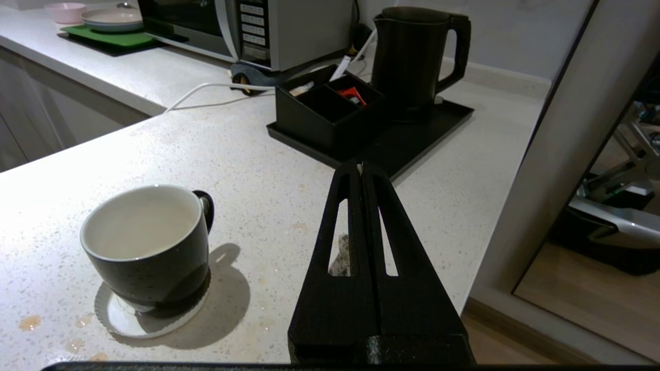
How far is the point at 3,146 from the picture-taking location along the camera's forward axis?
4.334ft

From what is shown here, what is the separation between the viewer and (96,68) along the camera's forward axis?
0.797m

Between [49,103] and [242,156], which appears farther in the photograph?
[49,103]

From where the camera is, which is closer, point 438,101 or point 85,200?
point 85,200

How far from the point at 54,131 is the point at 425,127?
1.290 m

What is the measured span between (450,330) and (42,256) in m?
0.439

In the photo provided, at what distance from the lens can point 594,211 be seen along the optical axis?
1.371m

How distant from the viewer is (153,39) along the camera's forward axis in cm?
94.3

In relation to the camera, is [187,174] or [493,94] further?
[493,94]

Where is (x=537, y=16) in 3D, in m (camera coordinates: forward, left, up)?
(0.729, -0.450, 0.385)

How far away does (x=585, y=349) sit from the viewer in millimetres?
1133

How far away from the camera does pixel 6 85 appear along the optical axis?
1.215m

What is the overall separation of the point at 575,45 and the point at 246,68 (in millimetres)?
707

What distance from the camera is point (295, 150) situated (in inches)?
21.60

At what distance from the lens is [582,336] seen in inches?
44.16

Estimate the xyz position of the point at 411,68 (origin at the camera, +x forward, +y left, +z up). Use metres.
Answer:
(0.588, -0.139, 0.216)

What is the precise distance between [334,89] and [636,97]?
24.78 inches

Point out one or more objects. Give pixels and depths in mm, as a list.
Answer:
- cup (147,242): 315 mm
